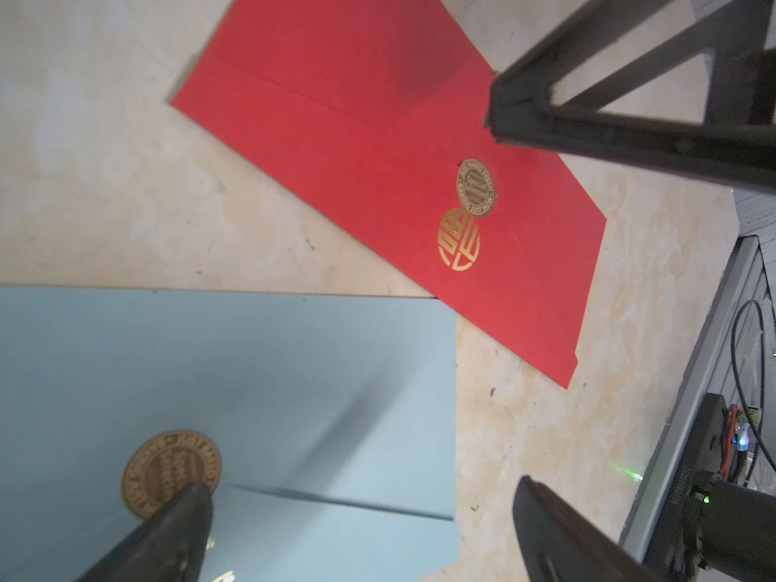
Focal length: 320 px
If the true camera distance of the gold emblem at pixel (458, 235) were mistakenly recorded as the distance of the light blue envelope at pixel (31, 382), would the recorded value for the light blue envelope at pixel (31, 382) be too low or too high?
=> too high
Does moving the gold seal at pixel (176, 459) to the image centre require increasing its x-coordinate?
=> yes
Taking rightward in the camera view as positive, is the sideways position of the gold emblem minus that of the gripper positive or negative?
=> positive
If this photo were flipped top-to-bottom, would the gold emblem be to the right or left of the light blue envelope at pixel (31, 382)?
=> right
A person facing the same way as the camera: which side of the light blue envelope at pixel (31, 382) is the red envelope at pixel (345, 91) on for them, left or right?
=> right
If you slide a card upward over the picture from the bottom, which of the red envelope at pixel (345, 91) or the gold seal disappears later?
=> the red envelope
